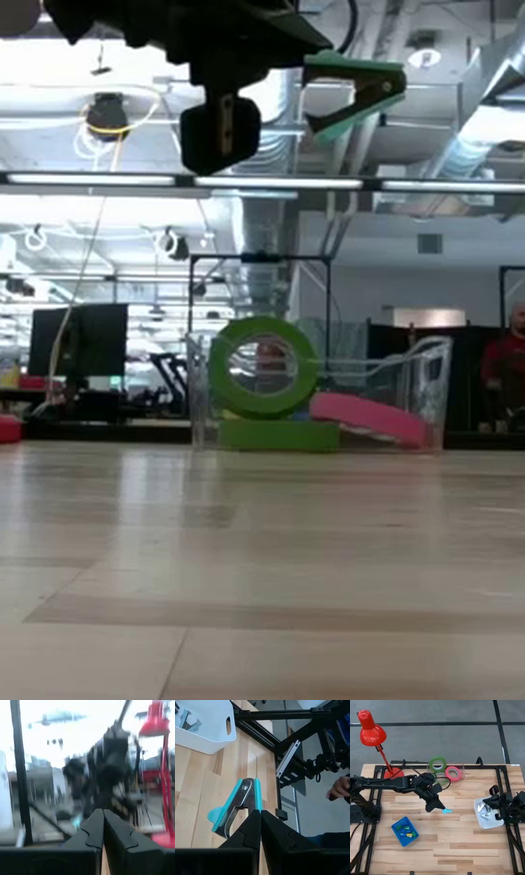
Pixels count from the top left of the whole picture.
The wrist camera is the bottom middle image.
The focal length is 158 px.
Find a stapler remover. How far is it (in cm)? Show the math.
Position in the image: (237, 804)
Opposite edges: (215, 833), (260, 784)
Apparent span = √((260 − 215)² + (833 − 784)²) = 67 px
Real span ≈ 5.6 cm
Distance from the camera = focal length × real span ÷ apparent span = 158 × 5.6 ÷ 67 = 13.2 cm
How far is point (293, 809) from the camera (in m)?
2.285
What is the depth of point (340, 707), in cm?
46.0
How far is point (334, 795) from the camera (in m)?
0.582
